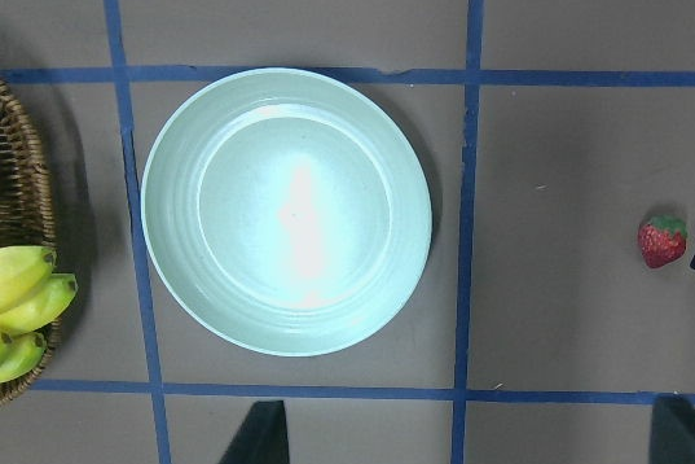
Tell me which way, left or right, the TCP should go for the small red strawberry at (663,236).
The answer is right.
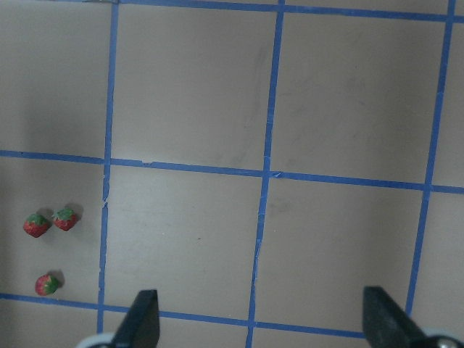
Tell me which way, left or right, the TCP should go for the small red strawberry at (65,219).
The answer is left.
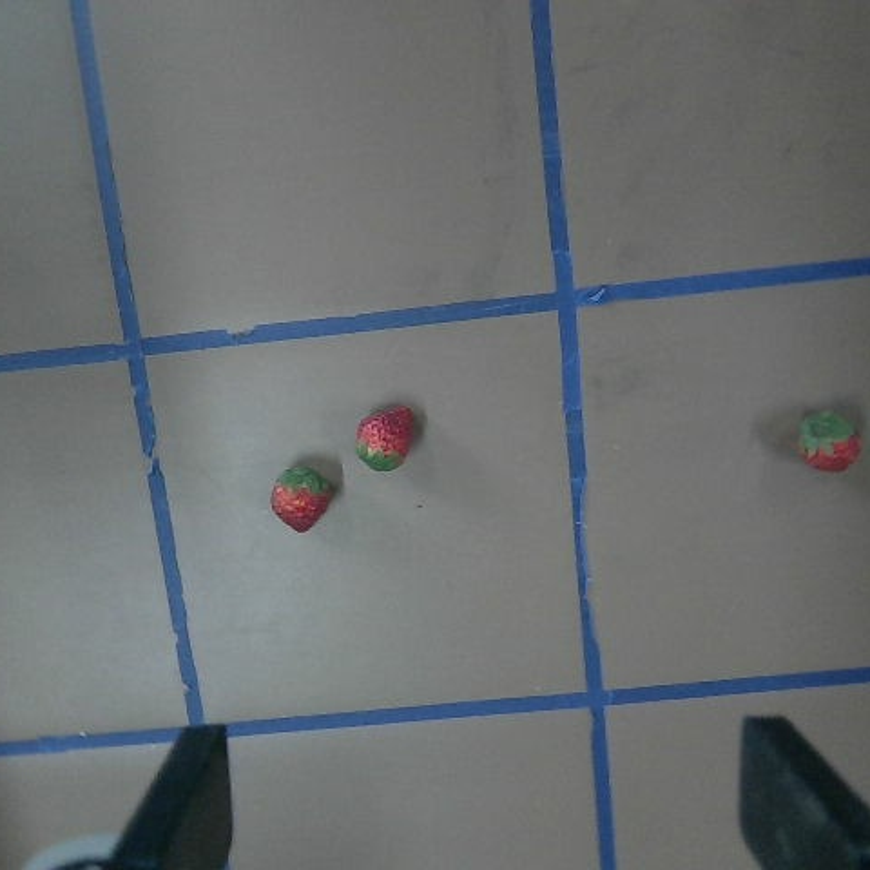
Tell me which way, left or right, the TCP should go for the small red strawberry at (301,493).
The answer is left.
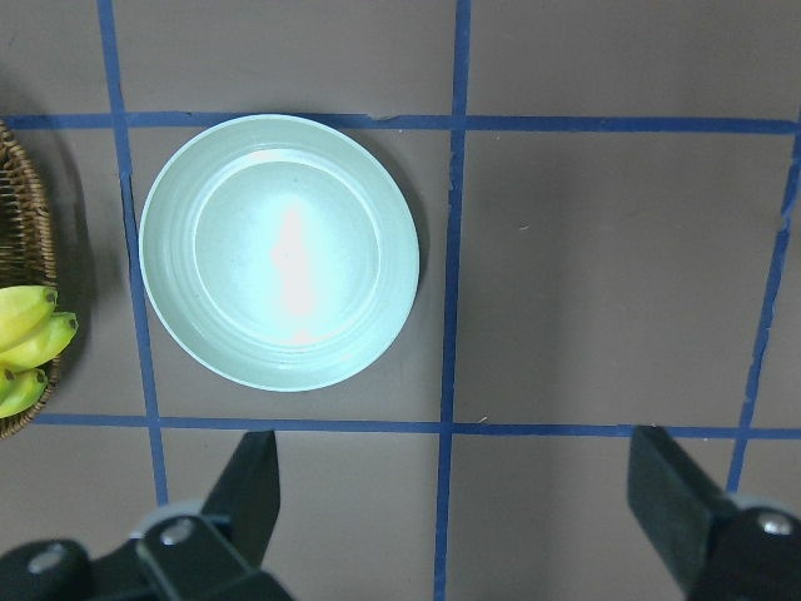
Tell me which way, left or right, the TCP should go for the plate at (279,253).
The answer is left.
